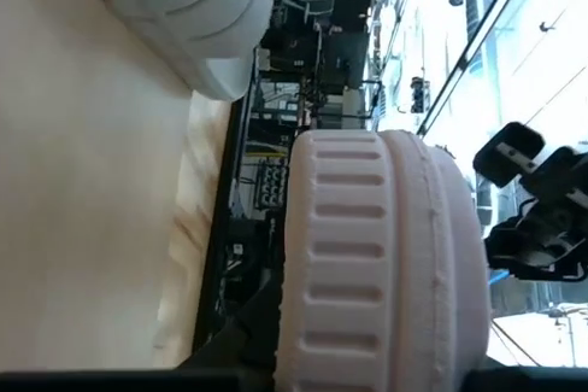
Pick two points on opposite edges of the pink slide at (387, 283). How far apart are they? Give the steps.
Actual size: about 3.2 cm
Opposite edges: (286, 280), (487, 286)
Size in pixels = sqrt((487 - 286)^2 + (286 - 280)^2) = 201 px
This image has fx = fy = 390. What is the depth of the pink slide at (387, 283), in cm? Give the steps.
Distance from the camera = focal length * actual size / size in pixels = 390 * 3.2 / 201 = 6.2 cm
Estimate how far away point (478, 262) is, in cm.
6.4
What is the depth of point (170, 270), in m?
0.439
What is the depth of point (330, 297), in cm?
6.2
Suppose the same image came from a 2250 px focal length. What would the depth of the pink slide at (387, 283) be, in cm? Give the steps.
Distance from the camera = focal length * actual size / size in pixels = 2250 * 3.2 / 201 = 35.8 cm
